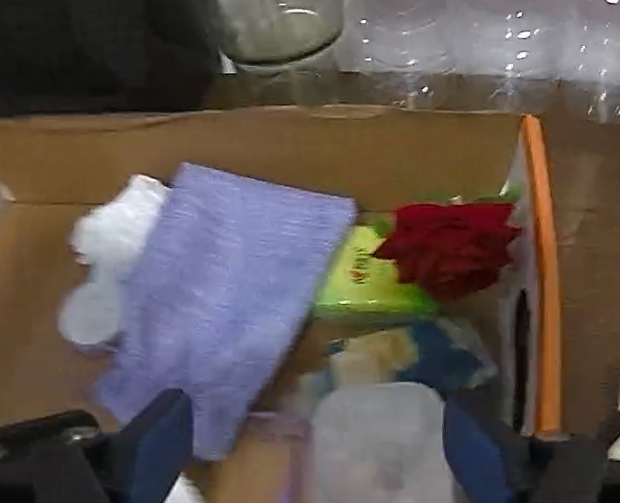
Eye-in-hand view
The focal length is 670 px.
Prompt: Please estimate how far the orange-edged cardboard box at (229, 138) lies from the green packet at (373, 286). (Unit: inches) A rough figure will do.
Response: About 4 in apart.

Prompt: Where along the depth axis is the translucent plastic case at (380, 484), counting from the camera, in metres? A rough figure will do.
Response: Estimated at 0.18 m.

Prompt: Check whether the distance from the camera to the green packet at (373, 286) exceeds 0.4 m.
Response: nope

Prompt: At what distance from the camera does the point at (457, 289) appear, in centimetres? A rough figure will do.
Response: It's roughly 28 cm from the lens.

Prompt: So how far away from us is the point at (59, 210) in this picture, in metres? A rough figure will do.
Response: 0.39 m.

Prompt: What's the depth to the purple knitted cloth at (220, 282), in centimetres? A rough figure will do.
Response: Estimated at 31 cm.

